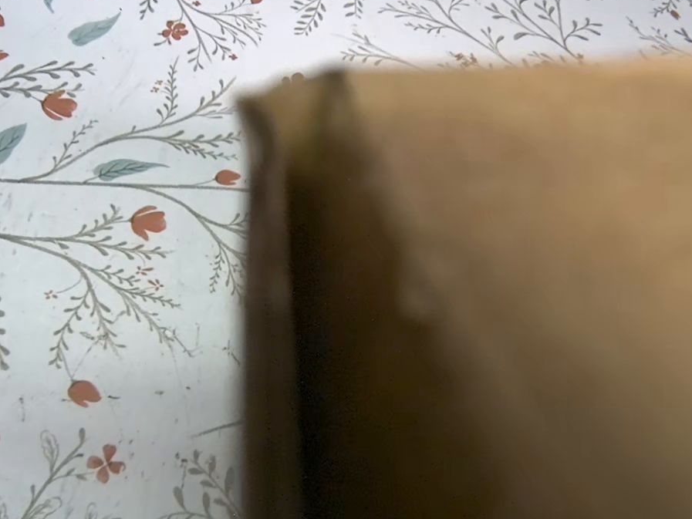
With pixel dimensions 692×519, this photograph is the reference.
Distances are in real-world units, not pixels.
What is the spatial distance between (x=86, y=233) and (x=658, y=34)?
0.357m

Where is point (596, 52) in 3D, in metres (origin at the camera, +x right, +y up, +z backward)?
(0.142, 0.110, -0.347)

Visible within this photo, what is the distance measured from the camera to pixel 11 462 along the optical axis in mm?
157

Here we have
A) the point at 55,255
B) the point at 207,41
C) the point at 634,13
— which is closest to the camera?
the point at 55,255

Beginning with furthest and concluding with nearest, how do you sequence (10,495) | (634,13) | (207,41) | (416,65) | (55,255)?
(634,13) → (416,65) → (207,41) → (55,255) → (10,495)

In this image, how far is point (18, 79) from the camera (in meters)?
0.238

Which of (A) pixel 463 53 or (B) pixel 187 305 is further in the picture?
(A) pixel 463 53

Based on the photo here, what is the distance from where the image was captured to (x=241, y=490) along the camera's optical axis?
172 millimetres

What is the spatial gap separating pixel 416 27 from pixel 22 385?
27.0cm

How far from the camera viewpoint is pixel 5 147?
218mm

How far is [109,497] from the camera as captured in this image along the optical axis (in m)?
0.160

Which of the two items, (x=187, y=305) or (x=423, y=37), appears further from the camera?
(x=423, y=37)

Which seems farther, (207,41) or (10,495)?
(207,41)

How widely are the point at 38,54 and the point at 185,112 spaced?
0.078 m

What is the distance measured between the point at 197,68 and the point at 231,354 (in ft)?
0.481

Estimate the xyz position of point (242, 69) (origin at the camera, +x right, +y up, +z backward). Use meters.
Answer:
(-0.055, 0.089, -0.274)

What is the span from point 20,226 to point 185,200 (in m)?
0.069

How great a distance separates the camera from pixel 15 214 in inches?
8.00

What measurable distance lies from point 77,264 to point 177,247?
0.041 metres

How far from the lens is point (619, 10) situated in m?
0.374

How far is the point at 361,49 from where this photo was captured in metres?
0.302

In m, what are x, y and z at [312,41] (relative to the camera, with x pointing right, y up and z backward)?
(-0.021, 0.108, -0.297)

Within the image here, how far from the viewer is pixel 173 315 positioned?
199 mm
